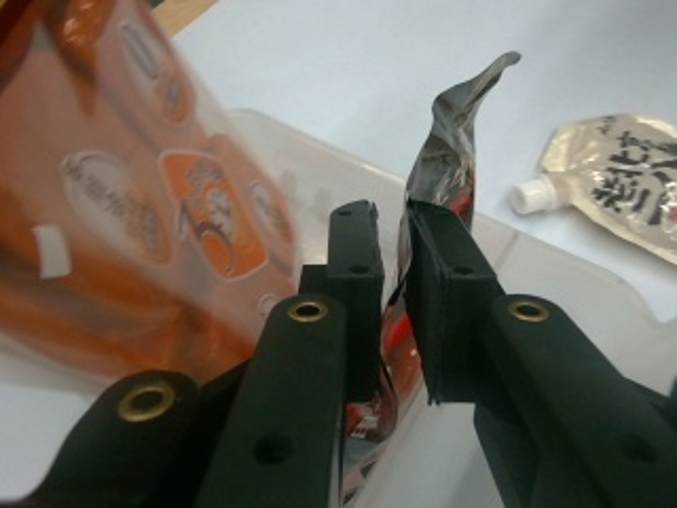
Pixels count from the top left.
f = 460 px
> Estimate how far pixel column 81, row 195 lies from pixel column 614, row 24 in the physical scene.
about 36.7 cm
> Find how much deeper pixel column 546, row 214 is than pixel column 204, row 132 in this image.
about 6.4 cm
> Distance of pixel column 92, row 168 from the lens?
about 11.5 cm
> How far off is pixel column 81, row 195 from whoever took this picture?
about 10.7 cm
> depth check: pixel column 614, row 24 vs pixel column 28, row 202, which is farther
pixel column 614, row 24
